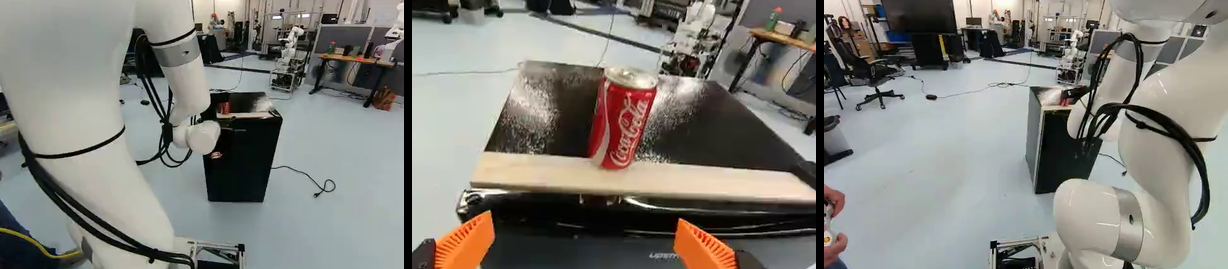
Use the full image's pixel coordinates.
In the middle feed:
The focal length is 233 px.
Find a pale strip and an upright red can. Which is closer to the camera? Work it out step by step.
Pale strip: pixel (724, 181), depth ≈ 29.1 cm
Upright red can: pixel (624, 119), depth ≈ 23.4 cm
Compare the depths: 23.4 < 29.1
Closer: upright red can
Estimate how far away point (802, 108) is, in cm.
272.0
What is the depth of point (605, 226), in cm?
24.4
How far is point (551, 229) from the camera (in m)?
0.237
